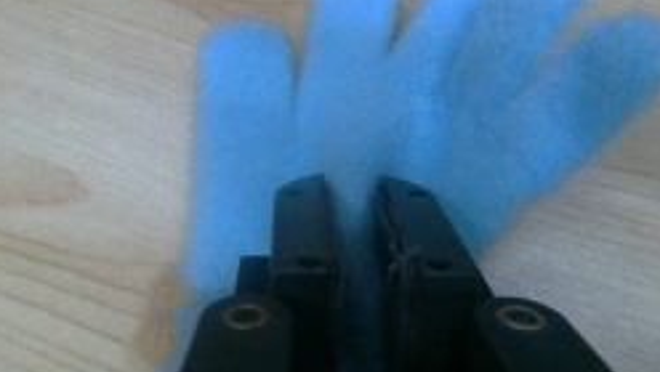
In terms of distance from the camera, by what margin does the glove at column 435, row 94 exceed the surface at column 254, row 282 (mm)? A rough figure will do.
25 millimeters
